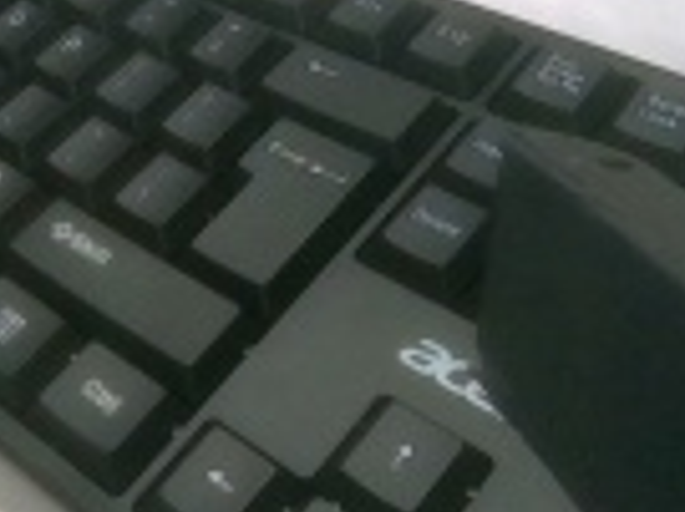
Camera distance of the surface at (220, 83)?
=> Estimated at 224mm.
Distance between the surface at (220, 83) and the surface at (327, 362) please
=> Roughly 70mm.
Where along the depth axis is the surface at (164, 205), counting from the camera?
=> Depth: 201mm.
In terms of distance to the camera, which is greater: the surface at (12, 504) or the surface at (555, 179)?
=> The surface at (12, 504).
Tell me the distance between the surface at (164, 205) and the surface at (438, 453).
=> It's about 66mm.
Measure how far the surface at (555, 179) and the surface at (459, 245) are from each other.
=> Just about 102mm.
